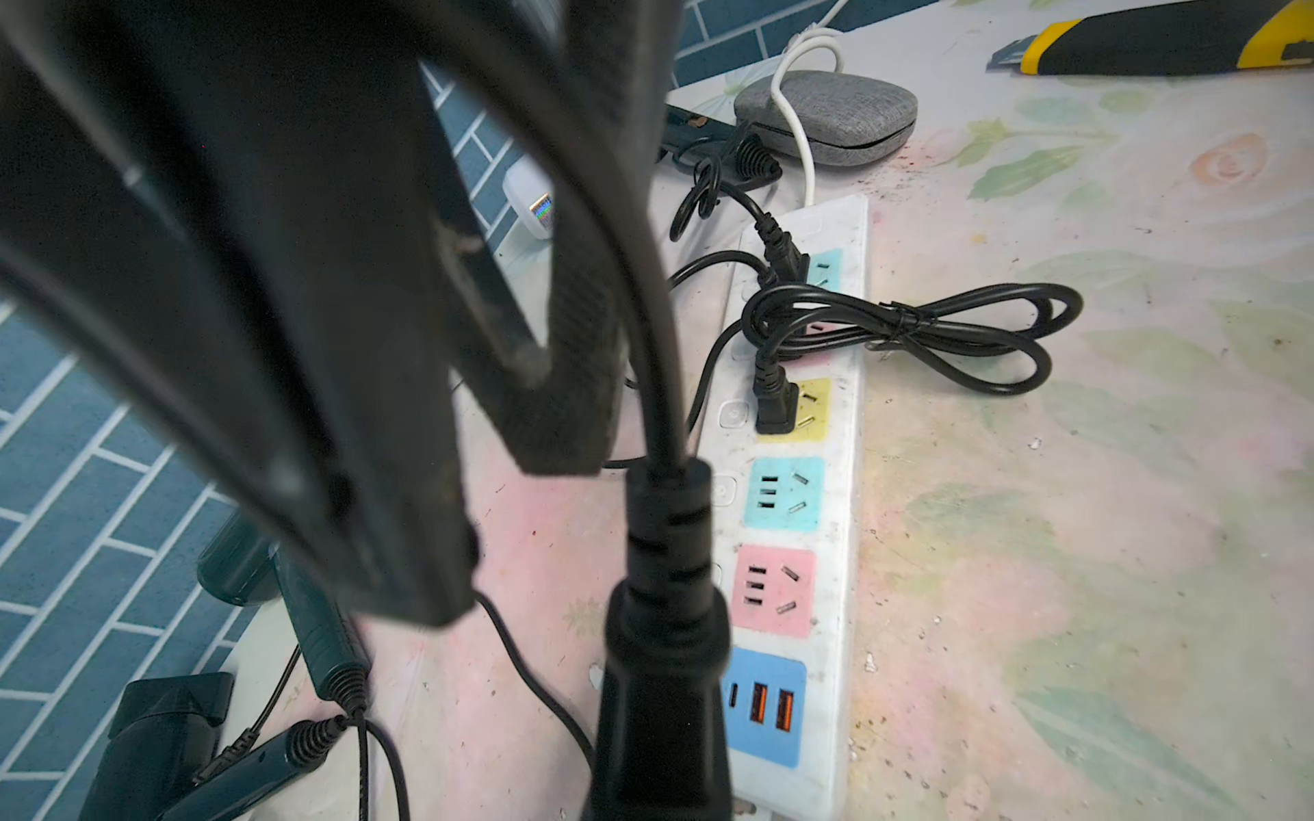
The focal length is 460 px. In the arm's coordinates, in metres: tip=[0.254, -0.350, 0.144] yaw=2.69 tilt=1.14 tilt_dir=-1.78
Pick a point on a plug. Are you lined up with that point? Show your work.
Plug: at (773, 388)
Where the gripper would land if it went straight down: (771, 736)
Offset right in the image ≈ 0.028 m
Offset up in the image ≈ 0.126 m
Image right, in the arm's axes = (cos(yaw), sin(yaw)) = (cos(2.69), sin(2.69)) = (-0.900, 0.436)
Image up, in the arm's axes = (-sin(yaw), cos(yaw)) = (-0.436, -0.900)
Move = offset right · image right + offset up · image up = 0.028 · (-0.900, 0.436) + 0.126 · (-0.436, -0.900) = (-0.080, -0.101) m
New position = tip + move = (0.254, -0.350) + (-0.080, -0.101) = (0.174, -0.451) m
Length of the move = √((-0.080)² + (-0.101)²) = 0.129 m
Lined up (within 0.02 m)? 0.129 ≥ 0.02, so no
